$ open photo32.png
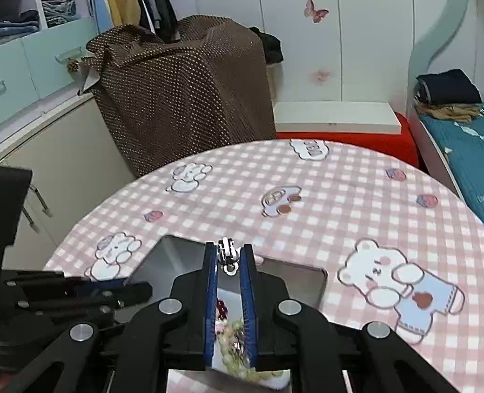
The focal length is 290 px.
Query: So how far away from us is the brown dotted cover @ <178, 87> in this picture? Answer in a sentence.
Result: The brown dotted cover @ <178, 87> has a depth from the camera of 796 mm.
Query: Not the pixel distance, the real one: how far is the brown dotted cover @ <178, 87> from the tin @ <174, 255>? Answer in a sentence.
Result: The straight-line distance between the brown dotted cover @ <178, 87> and the tin @ <174, 255> is 671 mm.
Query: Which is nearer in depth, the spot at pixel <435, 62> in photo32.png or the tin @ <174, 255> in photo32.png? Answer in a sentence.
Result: Weighing the spot at pixel <435, 62> in photo32.png against the tin @ <174, 255> in photo32.png for camera distance, the nearer is the tin @ <174, 255> in photo32.png.
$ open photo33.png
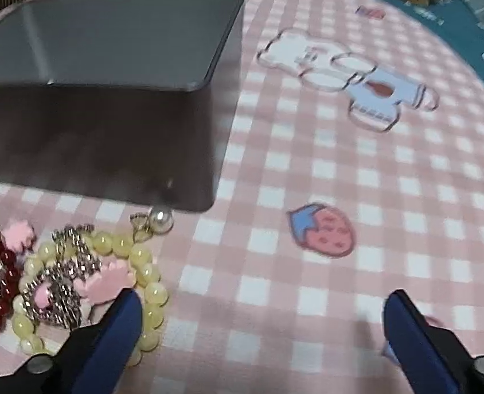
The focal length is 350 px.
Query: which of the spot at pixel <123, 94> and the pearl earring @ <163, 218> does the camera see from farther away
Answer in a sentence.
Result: When the spot at pixel <123, 94> and the pearl earring @ <163, 218> are compared by camera distance, the farther is the pearl earring @ <163, 218>.
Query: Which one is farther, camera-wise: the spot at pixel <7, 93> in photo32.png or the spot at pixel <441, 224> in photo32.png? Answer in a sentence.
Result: Of the spot at pixel <7, 93> in photo32.png and the spot at pixel <441, 224> in photo32.png, the more distant from the viewpoint is the spot at pixel <7, 93> in photo32.png.
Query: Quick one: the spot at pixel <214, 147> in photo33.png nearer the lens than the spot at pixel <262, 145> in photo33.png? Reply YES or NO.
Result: YES
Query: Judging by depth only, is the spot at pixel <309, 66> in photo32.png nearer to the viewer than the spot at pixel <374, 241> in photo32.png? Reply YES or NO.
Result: NO
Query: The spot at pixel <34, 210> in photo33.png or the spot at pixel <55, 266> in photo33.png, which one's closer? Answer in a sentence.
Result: Of the spot at pixel <55, 266> in photo33.png and the spot at pixel <34, 210> in photo33.png, the shallower in depth is the spot at pixel <55, 266> in photo33.png.
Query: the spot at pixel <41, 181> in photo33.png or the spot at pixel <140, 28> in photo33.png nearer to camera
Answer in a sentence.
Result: Of the spot at pixel <41, 181> in photo33.png and the spot at pixel <140, 28> in photo33.png, the one in front from the camera's view is the spot at pixel <140, 28> in photo33.png.
